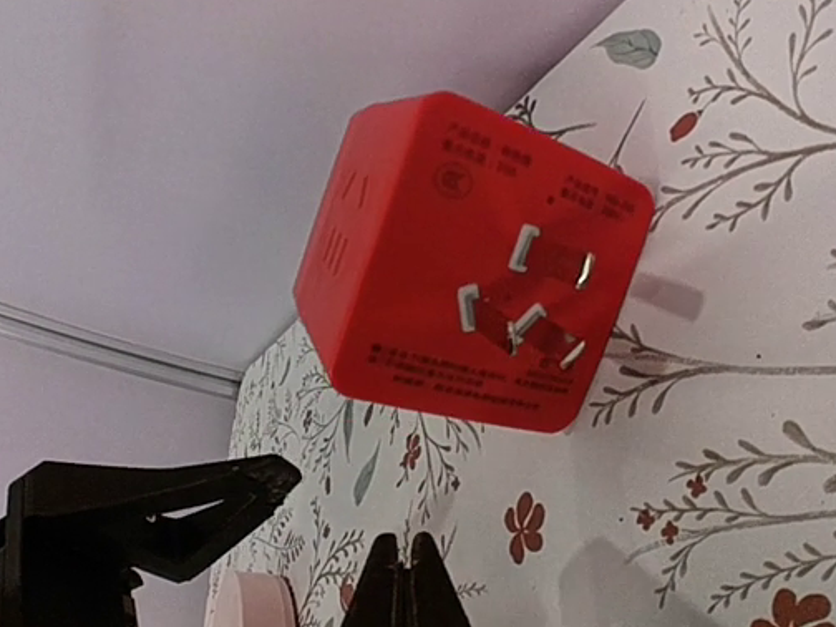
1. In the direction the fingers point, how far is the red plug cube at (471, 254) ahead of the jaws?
0.033 m ahead.
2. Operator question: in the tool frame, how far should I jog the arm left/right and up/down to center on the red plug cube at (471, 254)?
The sideways and vertical offset from the gripper's axis to the red plug cube at (471, 254) is 0.013 m to the right and 0.045 m up.
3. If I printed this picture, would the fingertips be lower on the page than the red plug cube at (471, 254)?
Yes.
